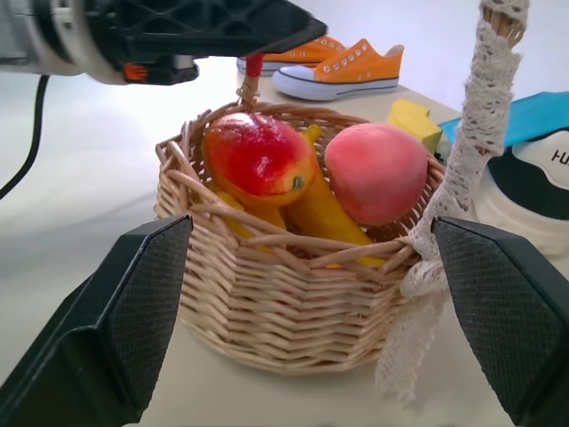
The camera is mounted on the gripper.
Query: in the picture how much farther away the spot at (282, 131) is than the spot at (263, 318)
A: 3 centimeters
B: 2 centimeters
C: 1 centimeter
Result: A
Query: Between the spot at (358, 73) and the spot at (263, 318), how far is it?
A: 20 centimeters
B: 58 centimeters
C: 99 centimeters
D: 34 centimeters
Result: B
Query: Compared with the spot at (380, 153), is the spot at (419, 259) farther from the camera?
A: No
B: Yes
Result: A
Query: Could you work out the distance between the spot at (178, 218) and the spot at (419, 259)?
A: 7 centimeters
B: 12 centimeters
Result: B
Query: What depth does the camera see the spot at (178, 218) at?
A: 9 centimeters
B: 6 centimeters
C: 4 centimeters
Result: A
